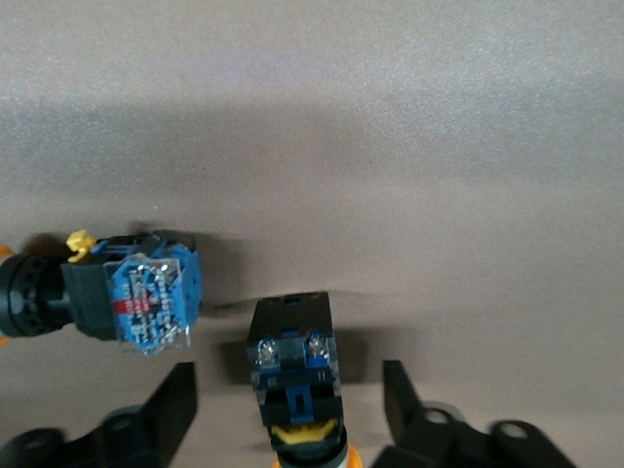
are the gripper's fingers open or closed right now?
they're open

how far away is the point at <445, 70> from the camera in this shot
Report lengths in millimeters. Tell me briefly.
I'd estimate 130mm.

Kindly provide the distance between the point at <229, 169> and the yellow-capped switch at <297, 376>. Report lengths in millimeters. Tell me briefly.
roughly 77mm

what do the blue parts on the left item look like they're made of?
they look like they're made of plastic.

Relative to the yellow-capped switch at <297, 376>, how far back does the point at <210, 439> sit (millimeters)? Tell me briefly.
Close to 47mm.

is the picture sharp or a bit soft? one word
soft

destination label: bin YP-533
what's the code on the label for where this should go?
the label says it should go to YP-533.

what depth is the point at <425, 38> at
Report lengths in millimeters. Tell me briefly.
Looks like 127mm.

